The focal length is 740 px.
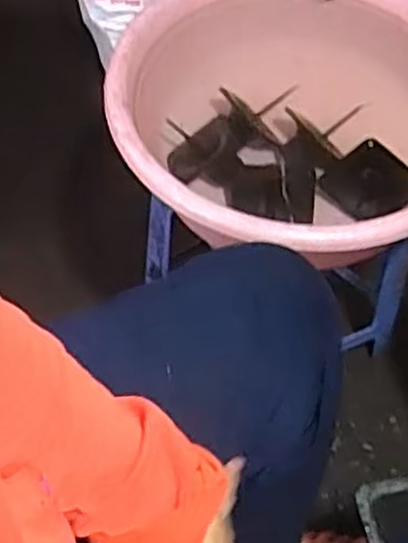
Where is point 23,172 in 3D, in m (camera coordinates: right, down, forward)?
(-0.363, -0.198, 1.495)

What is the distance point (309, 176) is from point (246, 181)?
75 millimetres

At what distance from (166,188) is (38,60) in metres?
0.962

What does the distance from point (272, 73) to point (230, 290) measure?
21.79 inches

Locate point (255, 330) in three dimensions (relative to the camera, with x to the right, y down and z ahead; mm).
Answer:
(36, 41, 511)

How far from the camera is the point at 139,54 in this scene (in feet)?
2.799

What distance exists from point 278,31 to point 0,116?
829 mm

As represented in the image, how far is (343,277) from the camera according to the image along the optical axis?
48.32 inches

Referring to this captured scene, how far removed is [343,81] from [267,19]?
13.5 centimetres

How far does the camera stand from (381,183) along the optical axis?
84.7 cm

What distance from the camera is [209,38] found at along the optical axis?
3.085 feet

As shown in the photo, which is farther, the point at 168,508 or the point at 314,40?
the point at 314,40

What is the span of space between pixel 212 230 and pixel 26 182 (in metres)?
0.822

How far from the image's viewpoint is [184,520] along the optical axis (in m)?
0.381

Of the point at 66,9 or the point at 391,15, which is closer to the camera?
the point at 391,15

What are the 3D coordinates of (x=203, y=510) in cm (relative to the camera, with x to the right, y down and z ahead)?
(0.0, 12.6, 38.8)

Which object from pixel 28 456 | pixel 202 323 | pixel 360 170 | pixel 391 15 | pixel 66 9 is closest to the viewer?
pixel 28 456

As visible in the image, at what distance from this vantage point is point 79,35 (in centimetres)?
148.3

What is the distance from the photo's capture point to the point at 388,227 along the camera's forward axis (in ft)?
2.333

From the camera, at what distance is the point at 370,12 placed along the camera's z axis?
37.09 inches

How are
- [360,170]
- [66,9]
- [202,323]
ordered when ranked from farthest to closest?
[66,9] → [360,170] → [202,323]

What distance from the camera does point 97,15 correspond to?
56.07 inches

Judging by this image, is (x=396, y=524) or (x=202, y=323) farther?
(x=396, y=524)
